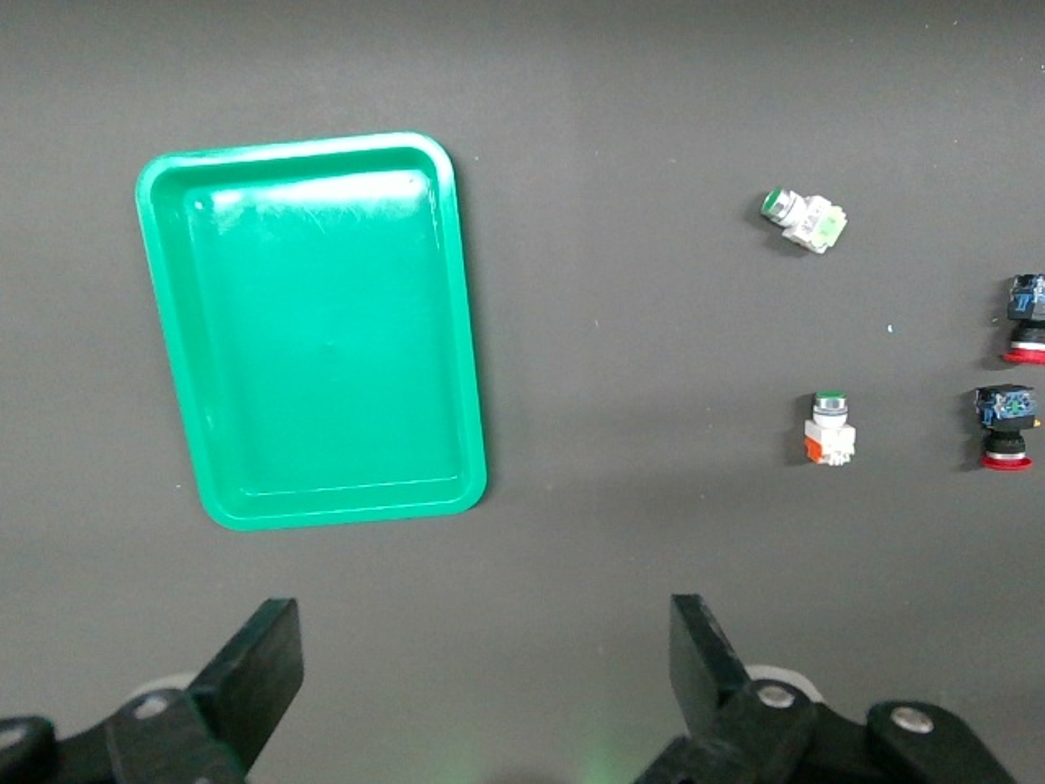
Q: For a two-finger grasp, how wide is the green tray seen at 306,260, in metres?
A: 0.263m
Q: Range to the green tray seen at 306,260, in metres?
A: 0.556m
